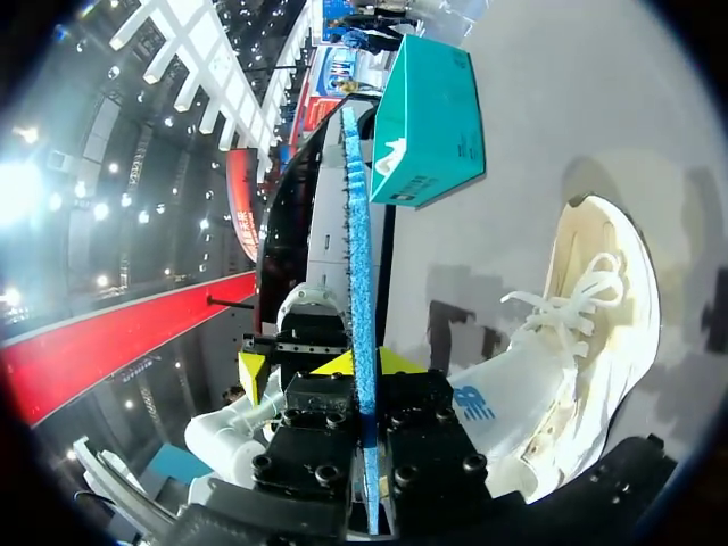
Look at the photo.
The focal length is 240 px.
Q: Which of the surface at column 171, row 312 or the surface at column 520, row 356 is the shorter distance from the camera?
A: surface at column 520, row 356
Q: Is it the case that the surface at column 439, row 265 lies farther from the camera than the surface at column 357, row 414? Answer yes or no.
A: Yes.
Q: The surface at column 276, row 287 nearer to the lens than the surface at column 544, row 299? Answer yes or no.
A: No.
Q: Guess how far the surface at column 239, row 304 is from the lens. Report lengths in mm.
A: 6683
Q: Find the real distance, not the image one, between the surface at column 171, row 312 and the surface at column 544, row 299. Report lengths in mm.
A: 7098
